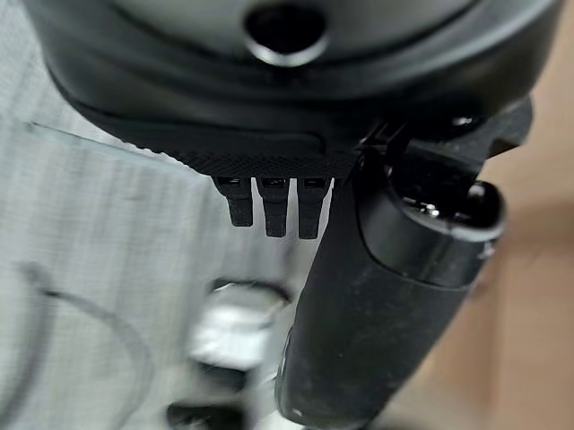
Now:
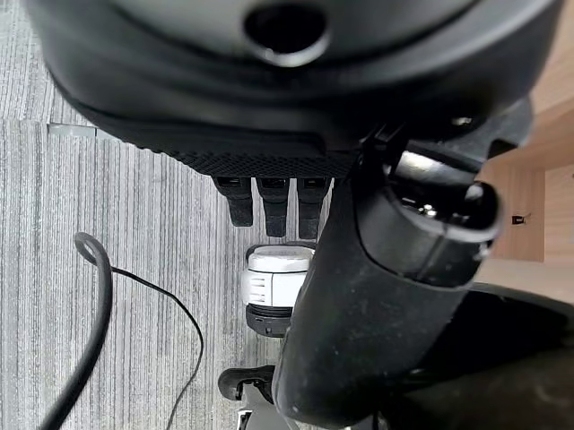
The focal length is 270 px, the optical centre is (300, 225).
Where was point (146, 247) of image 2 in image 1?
[104, 264]
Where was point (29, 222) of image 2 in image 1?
out of view
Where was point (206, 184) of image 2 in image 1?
[181, 207]
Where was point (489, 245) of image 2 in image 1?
on the gripper
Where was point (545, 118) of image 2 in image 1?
hidden
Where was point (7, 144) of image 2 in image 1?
out of view
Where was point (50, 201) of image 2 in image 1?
[12, 201]
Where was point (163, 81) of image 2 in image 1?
on the gripper
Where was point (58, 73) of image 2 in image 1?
on the gripper
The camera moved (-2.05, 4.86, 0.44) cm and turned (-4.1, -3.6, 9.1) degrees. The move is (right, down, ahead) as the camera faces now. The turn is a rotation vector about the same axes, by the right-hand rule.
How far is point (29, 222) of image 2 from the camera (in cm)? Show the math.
In image 1: out of view, so can't triangulate
Depth ≈ 51.0 cm
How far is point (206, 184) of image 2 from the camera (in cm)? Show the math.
In image 1: (181, 207)
Lens distortion: small
Without the rotation = (181, 207) rotated by (4.1, 3.6, -9.1) degrees = (197, 206)
Disparity in y = 206 - 184 = 22 px
Pixels from centre = 206 - 225 = -19 px
Depth = (focal length · move down - pixels from centre · move ahead) / disparity = (270 · 4.86 - (-19) · 0.44) / 22 = (1312.2 - (-8.36)) / 22 = 1320.56 / 22 = 60.0 cm
